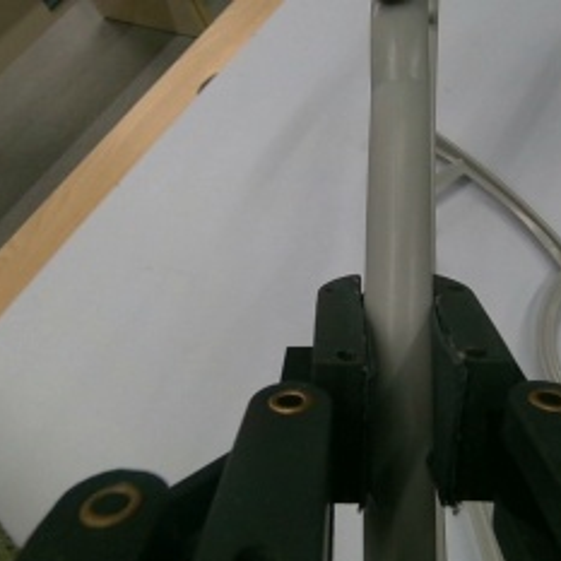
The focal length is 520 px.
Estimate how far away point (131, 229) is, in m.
0.421
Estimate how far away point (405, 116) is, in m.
0.122
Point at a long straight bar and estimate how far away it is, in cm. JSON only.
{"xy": [403, 511], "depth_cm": 8.7}
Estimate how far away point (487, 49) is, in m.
0.408
